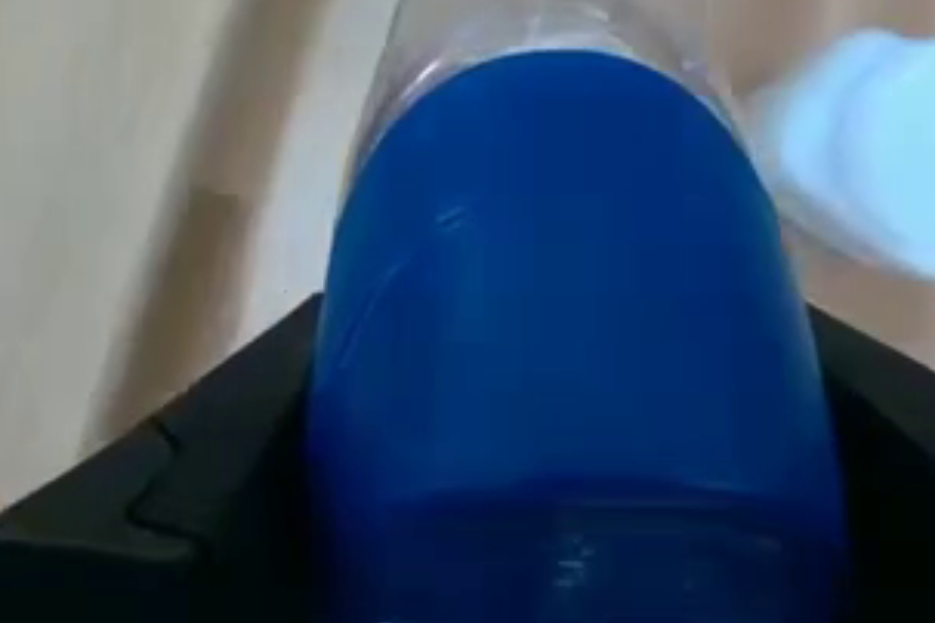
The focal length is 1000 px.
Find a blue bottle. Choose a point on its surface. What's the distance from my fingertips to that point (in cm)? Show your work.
Where the fingertips would meet: at (537, 342), depth: about 11.0 cm
Blue bottle: at (581, 541), depth: about 6.6 cm
Forward = object depth - fingertip depth = 6.6 - 11.0 = -4.4 cm
Right of the fingertips: about -0.1 cm
Down from the fingertips: about 0.6 cm
Total distance = sqrt(forward^2 + right^2 + down^2) = sqrt((-4.4)^2 + (-0.1)^2 + 0.6^2) = 4.4 cm
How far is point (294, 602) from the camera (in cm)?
7.8
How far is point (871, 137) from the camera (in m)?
0.178
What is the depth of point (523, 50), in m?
0.092
